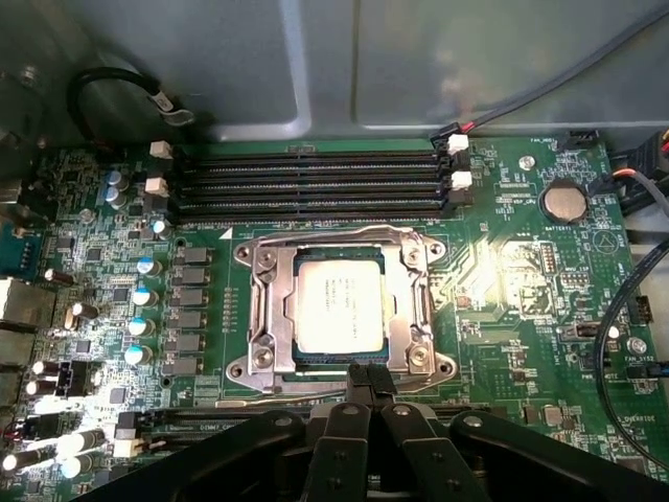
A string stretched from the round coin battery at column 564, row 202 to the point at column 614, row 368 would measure 0.08 m.
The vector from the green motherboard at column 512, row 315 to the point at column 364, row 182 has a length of 0.10 m.
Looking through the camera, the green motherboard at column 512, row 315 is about 0.19 m away.
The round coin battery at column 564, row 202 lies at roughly 0.21 m from the camera.
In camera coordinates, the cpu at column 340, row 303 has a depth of 0.19 m.
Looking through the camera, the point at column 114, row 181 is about 0.21 m away.
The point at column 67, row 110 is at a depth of 0.20 m.
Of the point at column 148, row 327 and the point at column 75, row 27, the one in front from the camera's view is the point at column 75, row 27.
